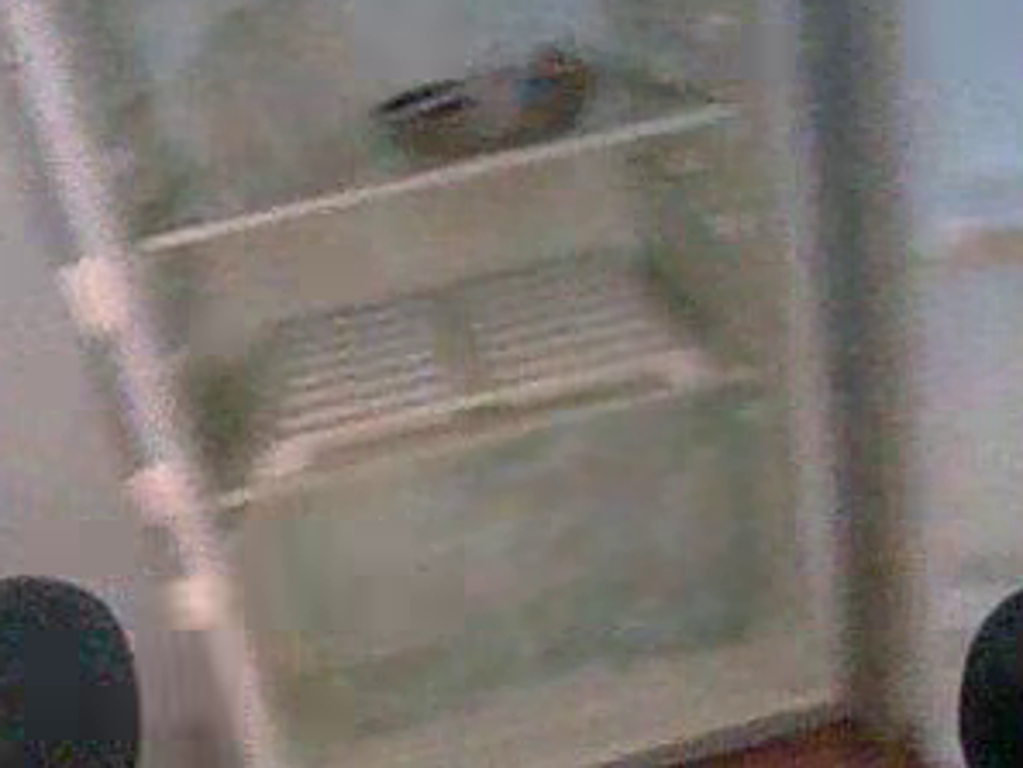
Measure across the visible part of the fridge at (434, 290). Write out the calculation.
Physical span: about 42.8 cm
Opposite edges: (75, 316), (827, 263)
Apparent span = sqrt((827 - 75)^2 + (316 - 263)^2) = 754 px
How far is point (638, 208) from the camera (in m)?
1.094
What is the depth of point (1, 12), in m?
0.703
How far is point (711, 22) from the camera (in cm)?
85.0
